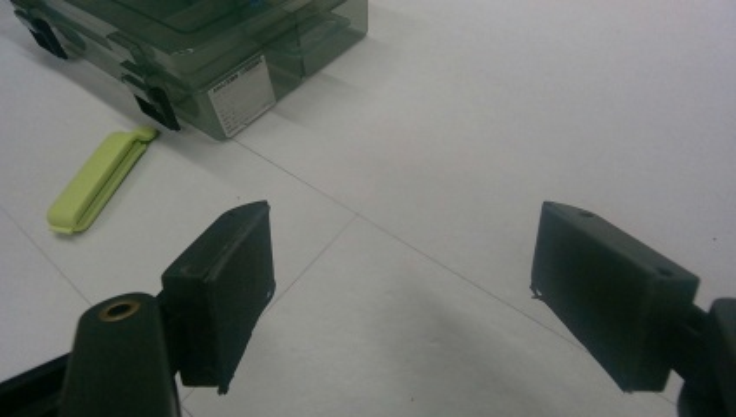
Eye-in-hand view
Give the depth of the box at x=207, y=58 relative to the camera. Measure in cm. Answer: ~16.1 cm
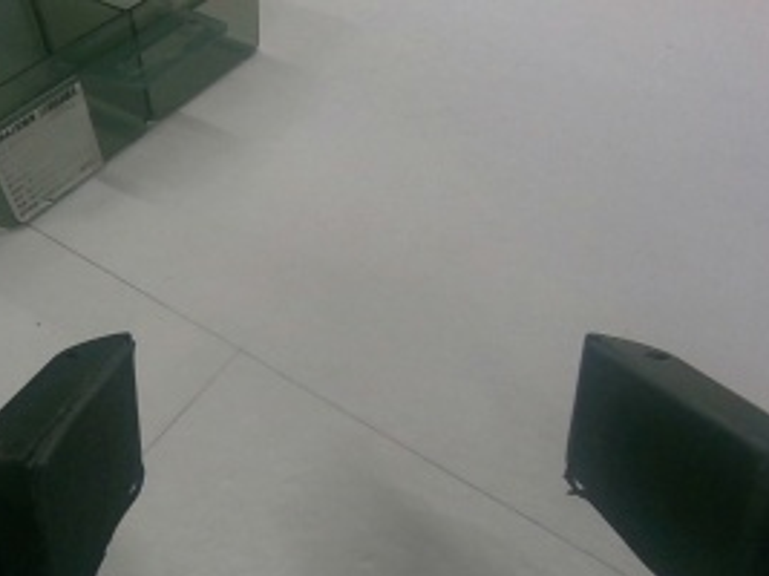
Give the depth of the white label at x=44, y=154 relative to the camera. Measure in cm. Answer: ~18.1 cm
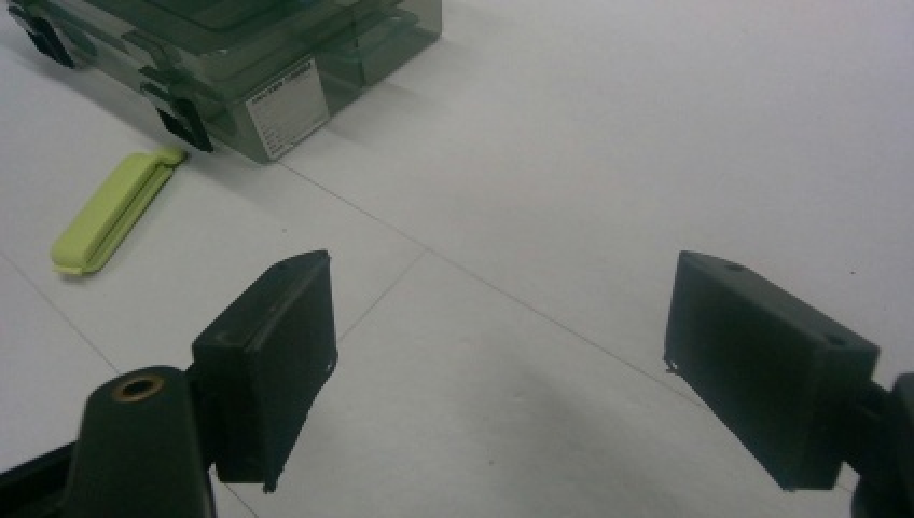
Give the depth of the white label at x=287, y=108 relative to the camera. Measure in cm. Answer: ~18.8 cm
